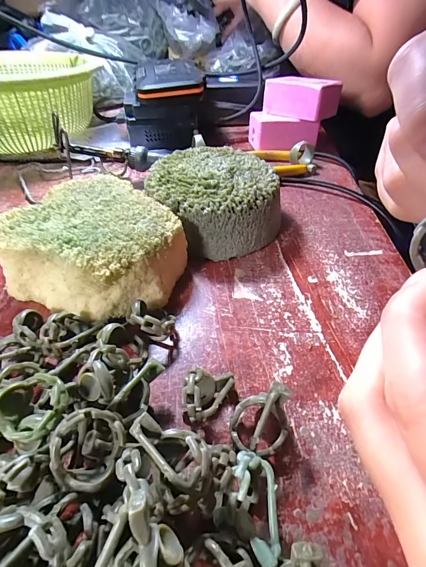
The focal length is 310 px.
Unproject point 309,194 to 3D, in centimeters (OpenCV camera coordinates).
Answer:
(9.2, -8.5, 29.9)

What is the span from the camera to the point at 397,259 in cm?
23.0

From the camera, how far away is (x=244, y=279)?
21.9 centimetres

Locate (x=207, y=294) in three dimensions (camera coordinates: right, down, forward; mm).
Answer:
(-3, 7, 209)

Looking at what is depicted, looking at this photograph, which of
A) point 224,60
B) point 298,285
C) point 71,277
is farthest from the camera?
point 224,60

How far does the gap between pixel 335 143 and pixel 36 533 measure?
606mm

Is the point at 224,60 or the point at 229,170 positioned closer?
the point at 229,170

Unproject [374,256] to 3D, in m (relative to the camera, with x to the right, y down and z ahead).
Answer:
(0.121, -0.020, 0.234)

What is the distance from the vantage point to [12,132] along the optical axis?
0.32 meters

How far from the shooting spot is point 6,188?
12.33 inches

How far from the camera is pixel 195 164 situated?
0.24m

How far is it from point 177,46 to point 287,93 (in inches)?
14.07

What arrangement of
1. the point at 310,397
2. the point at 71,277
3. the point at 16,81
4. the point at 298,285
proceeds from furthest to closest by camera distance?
the point at 16,81
the point at 298,285
the point at 71,277
the point at 310,397

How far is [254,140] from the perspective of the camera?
0.36 m

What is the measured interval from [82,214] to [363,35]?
39.0 cm

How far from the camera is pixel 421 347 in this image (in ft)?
0.26

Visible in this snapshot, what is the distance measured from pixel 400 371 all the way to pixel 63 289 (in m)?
0.17

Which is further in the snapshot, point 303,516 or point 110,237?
point 110,237

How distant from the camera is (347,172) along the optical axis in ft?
1.08

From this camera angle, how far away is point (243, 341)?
182 millimetres

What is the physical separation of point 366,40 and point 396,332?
0.43 m

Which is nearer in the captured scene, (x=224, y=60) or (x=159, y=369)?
(x=159, y=369)

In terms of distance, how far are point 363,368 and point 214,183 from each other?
165 mm
